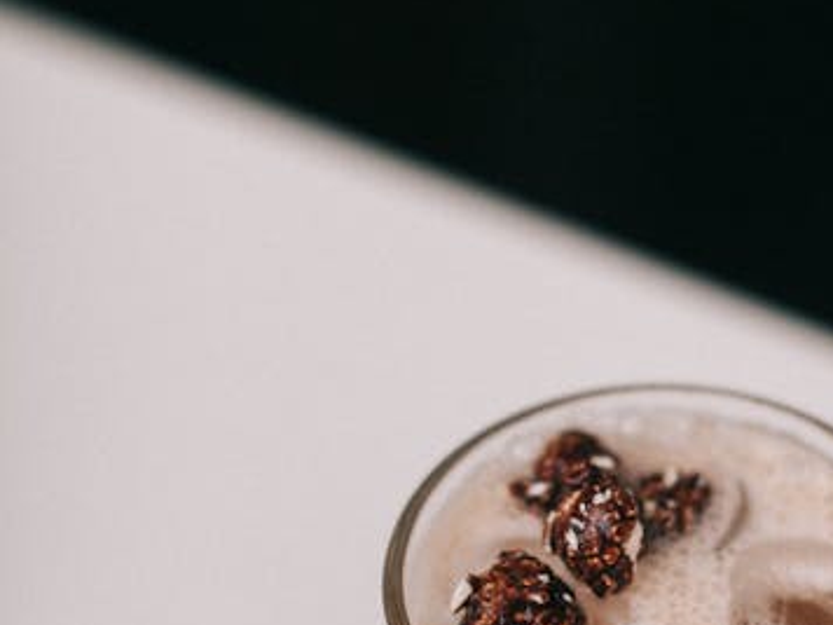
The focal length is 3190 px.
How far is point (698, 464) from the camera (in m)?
0.525
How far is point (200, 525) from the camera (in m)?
0.622
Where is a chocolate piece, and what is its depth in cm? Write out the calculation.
Location: (515, 612)
Endpoints: (452, 609), (581, 609)
Apparent size = 581 − 452 = 129 px
True size ≈ 1.9 cm
Depth = focal length × true size ÷ apparent size = 3190 × 1.9 ÷ 129 = 47.0 cm
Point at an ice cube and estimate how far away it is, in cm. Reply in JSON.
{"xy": [813, 614], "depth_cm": 50.0}
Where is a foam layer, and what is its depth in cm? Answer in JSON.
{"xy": [675, 598], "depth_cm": 50.0}
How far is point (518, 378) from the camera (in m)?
0.661
